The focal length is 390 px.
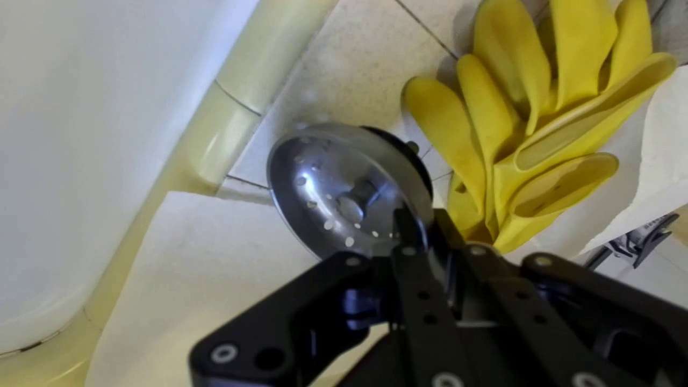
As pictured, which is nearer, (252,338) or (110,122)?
(252,338)

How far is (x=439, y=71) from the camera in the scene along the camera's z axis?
20.6 centimetres

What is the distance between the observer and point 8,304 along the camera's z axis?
0.207 metres

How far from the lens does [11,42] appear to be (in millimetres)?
149

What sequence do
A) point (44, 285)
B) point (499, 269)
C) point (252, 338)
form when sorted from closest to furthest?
point (252, 338)
point (499, 269)
point (44, 285)

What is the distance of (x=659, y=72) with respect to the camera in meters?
0.223

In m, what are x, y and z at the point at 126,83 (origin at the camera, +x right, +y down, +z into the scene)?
(-0.098, -0.050, 0.176)

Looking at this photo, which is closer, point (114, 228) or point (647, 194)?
point (114, 228)

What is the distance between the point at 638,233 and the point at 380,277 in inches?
16.46

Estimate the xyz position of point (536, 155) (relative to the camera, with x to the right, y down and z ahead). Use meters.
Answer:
(0.103, -0.021, 0.214)

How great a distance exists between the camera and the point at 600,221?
0.970 ft

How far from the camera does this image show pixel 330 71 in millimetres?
179

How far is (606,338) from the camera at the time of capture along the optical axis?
102 millimetres

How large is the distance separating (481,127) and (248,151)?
118 mm

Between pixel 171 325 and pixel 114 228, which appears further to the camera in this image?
pixel 171 325

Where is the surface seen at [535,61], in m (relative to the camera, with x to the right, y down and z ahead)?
(0.088, -0.062, 0.184)

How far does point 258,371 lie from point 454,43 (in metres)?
0.179

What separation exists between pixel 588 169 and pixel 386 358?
0.266 metres

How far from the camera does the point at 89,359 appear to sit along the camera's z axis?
233 millimetres

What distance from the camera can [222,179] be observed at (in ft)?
0.620

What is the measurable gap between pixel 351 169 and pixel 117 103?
0.361 ft

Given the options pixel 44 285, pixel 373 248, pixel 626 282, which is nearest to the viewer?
pixel 373 248

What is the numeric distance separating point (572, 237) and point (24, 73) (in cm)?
36.6
